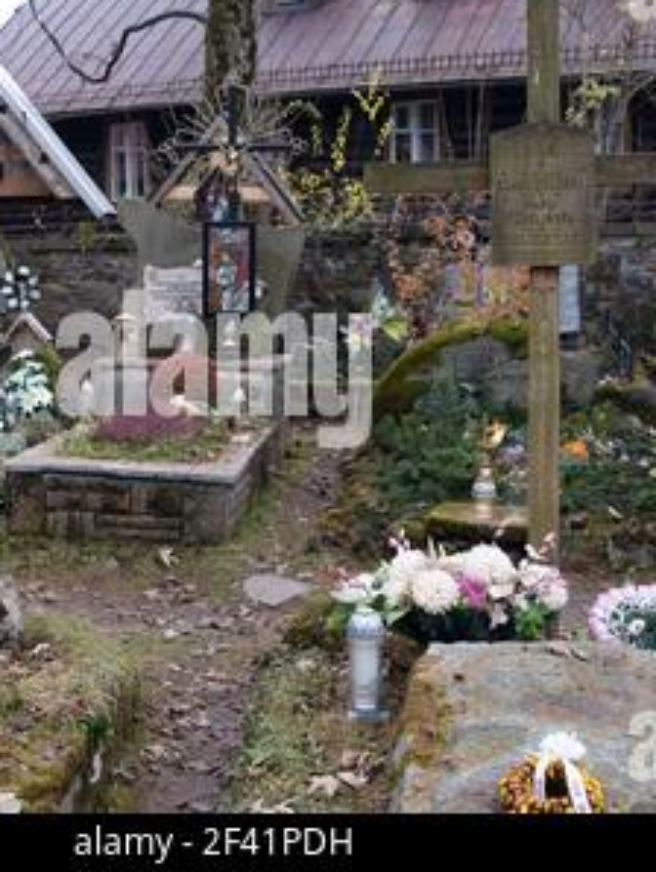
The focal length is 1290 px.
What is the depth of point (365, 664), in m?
4.463
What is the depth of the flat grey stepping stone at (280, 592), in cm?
706.4
